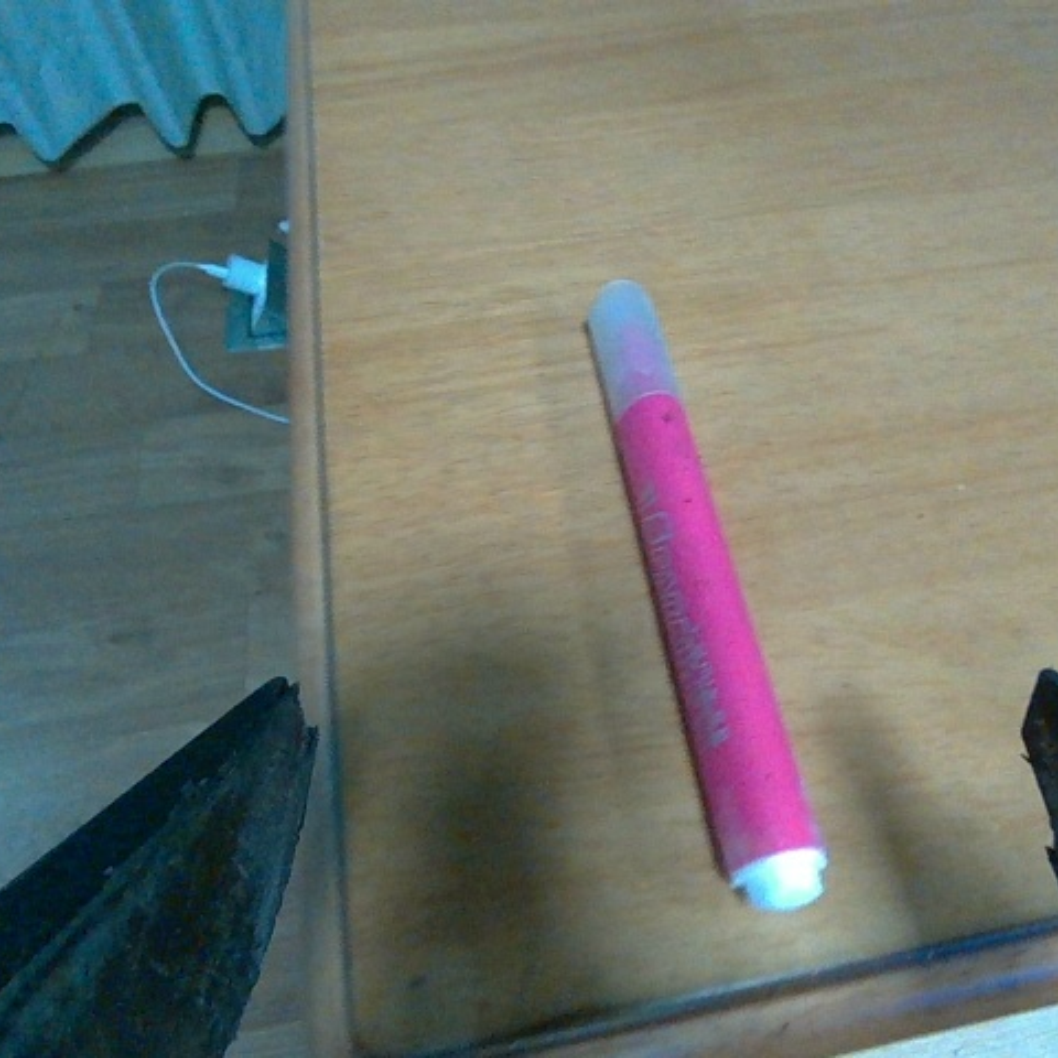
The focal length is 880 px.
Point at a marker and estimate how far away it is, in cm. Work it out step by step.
Location: (702, 596)
Endpoints: (655, 611), (739, 584)
Apparent size = √((739 − 655)² + (611 − 584)²) = 88 px
True size ≈ 1.6 cm
Depth = focal length × true size ÷ apparent size = 880 × 1.6 ÷ 88 = 16.0 cm
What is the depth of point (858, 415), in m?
0.193
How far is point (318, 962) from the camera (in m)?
0.139
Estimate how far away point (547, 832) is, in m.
0.145
